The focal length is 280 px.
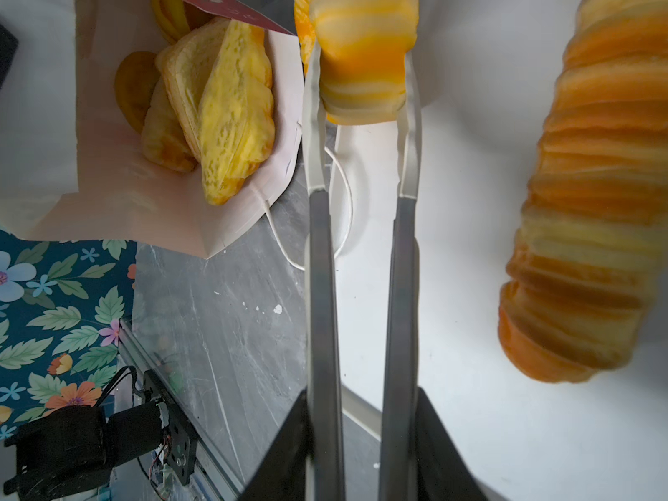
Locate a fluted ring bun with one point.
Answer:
[363,65]

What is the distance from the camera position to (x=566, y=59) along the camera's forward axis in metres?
0.107

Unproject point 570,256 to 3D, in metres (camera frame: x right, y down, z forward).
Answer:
(0.089, 0.002, 0.098)

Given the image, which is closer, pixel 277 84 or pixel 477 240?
pixel 477 240

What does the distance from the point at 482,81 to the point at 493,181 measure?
0.174 feet

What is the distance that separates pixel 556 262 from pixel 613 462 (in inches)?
3.46

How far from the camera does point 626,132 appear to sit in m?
0.086

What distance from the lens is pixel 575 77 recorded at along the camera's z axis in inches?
3.94

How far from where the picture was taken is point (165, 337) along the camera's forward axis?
49.9 centimetres

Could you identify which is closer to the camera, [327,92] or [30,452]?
[327,92]

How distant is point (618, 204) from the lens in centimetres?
8.8

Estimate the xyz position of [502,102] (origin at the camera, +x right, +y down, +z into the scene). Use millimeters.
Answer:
(89, -73, 139)

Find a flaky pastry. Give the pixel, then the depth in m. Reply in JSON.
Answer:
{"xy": [231, 109], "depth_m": 0.245}

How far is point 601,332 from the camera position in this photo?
0.306 ft

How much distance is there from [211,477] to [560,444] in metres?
0.401

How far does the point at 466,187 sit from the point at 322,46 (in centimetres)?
10.0

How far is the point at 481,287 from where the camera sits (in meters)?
0.149

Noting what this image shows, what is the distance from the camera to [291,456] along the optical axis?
68 mm

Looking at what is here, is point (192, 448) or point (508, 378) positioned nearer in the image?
point (508, 378)

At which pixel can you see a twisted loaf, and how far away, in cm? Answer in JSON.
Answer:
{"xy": [604, 195], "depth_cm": 9.1}
